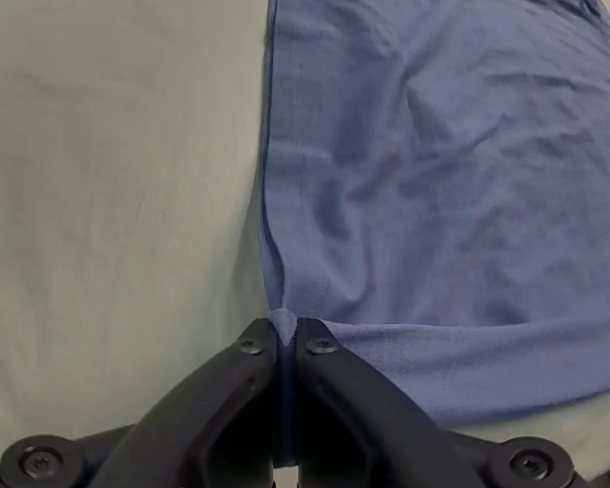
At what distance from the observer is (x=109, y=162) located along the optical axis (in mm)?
182

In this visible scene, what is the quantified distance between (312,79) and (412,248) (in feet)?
0.432

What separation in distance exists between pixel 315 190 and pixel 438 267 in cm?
7.7

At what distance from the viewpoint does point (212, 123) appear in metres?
0.198

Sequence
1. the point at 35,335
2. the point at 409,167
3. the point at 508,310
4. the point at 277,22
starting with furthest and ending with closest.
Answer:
the point at 277,22
the point at 409,167
the point at 508,310
the point at 35,335

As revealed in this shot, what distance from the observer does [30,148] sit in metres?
0.180

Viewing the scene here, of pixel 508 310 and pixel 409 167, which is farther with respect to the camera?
pixel 409 167

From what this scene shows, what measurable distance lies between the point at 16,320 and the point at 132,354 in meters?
0.072

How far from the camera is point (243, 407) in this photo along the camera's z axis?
0.255ft

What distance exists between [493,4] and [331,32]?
23.8cm

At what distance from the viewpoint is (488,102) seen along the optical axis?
0.227 metres

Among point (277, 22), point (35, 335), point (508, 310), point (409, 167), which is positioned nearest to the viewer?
point (35, 335)

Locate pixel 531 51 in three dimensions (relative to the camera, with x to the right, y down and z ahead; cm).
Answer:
(23.9, -18.2, 26.7)

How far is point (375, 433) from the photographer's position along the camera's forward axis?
6.5cm

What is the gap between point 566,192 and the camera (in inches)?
7.95

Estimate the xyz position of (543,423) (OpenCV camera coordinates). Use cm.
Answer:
(12.7, 10.4, 14.6)

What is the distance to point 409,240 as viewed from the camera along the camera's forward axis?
0.585 feet

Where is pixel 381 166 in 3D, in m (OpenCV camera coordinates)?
(0.045, -0.044, 0.192)

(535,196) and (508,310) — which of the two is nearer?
(508,310)

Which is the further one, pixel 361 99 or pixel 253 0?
pixel 253 0

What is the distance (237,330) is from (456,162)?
0.159 meters

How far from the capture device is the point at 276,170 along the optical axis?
0.615 feet

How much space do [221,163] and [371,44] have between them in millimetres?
157
